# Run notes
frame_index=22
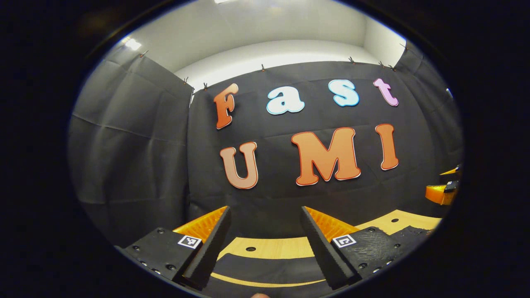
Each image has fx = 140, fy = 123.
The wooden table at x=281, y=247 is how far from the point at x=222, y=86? 58 inches
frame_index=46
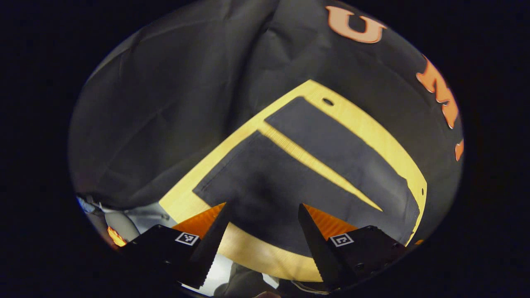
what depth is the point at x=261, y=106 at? 35 inches
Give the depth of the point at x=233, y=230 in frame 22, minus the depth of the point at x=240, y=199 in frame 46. 22 inches
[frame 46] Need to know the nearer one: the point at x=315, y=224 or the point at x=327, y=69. the point at x=315, y=224
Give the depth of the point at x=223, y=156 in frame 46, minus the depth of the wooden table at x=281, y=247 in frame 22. -11 inches
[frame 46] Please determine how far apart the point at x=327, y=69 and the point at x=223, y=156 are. 28 inches
